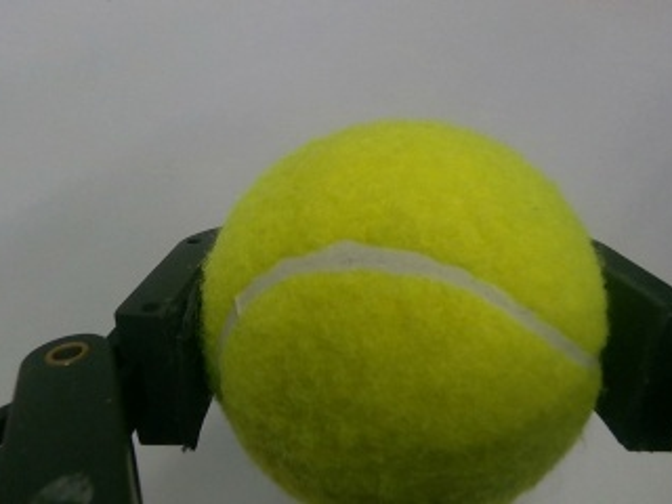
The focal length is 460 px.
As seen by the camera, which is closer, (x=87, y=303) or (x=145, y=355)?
(x=145, y=355)

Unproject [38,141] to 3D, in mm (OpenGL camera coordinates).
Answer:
(-112, 42, -171)

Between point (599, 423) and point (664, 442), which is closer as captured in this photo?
point (664, 442)

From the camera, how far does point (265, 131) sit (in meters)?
0.198

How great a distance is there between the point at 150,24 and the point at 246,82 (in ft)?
0.162

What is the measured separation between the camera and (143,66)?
0.194 m

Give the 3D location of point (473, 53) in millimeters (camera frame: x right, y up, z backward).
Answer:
(75, 108, -247)

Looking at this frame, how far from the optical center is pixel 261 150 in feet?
0.638

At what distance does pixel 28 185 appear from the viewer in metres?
0.165

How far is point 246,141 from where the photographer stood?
19.4cm

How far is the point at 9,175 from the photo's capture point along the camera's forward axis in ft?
0.541

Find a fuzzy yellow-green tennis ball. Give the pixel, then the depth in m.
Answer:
(404,316), 0.047 m

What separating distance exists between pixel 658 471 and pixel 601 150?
6.29 inches

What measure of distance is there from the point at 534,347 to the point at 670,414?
0.044 m

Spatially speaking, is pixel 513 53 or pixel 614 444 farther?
pixel 513 53

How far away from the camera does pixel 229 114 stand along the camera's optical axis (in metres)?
0.196

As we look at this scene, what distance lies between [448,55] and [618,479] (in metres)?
0.214

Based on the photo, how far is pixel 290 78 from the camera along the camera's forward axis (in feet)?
0.691
